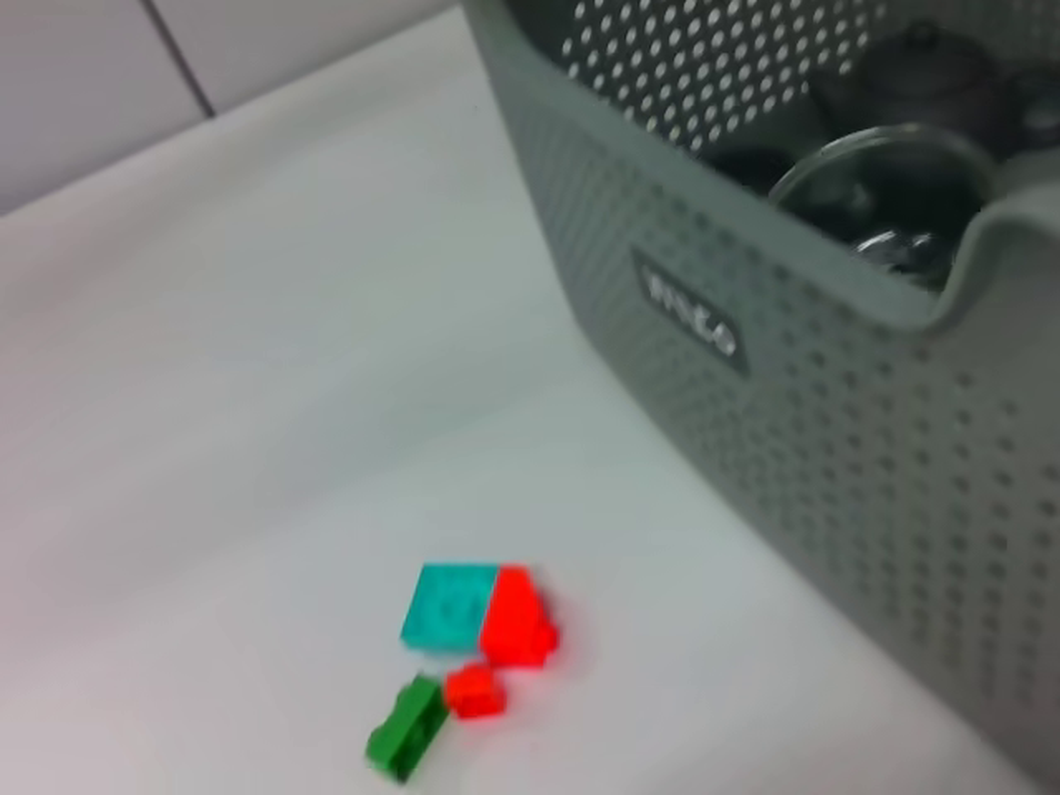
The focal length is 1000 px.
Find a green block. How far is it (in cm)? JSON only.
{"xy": [399, 744], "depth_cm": 31.0}
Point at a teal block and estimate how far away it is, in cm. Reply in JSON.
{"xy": [454, 592], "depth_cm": 34.8}
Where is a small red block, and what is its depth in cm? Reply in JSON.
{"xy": [472, 691], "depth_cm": 31.5}
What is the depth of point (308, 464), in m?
0.43
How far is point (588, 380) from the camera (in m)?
0.42
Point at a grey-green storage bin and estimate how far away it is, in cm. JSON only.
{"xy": [873, 418], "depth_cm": 22.2}
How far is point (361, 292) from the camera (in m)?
0.51
